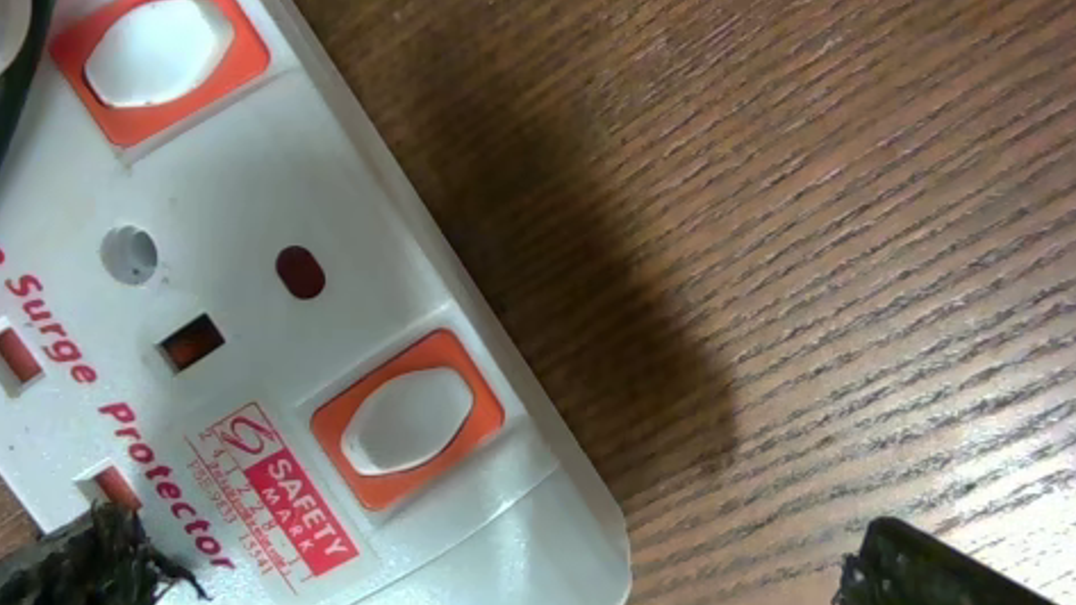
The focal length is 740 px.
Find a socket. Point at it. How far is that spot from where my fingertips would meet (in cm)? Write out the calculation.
Where the fingertips would meet: at (506, 548), depth ≈ 9.5 cm
Socket: at (276, 144), depth ≈ 9.3 cm
Ahead = object depth - fingertip depth = 9.3 - 9.5 = -0.2 cm
Right of the fingertips ≈ -2.9 cm
Down from the fingertips ≈ -5.2 cm
Distance = sqrt(ahead^2 + right^2 + down^2) = sqrt((-0.2)^2 + (-2.9)^2 + (-5.2)^2) = 6.0 cm
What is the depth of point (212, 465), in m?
0.098
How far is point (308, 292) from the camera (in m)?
0.096
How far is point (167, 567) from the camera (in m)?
0.100
